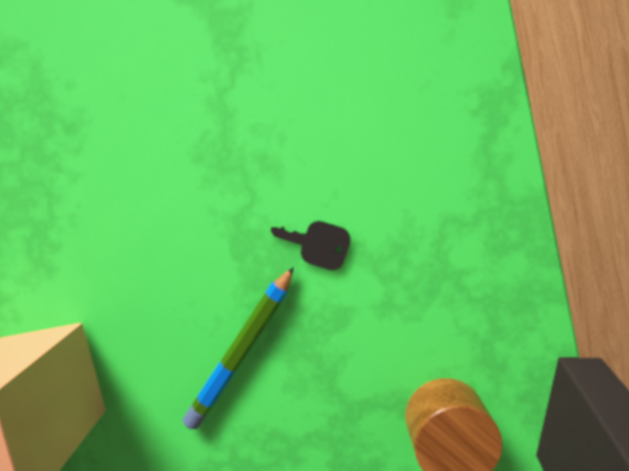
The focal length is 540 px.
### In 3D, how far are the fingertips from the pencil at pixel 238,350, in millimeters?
approx. 193 mm

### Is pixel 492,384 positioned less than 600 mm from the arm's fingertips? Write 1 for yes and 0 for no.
1

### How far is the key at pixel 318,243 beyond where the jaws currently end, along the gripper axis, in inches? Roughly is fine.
approx. 7 in

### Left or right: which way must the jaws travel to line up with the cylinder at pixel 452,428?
right

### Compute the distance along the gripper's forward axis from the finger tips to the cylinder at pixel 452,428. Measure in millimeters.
approx. 132 mm

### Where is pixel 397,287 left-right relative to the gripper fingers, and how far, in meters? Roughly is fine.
right: 0.05 m

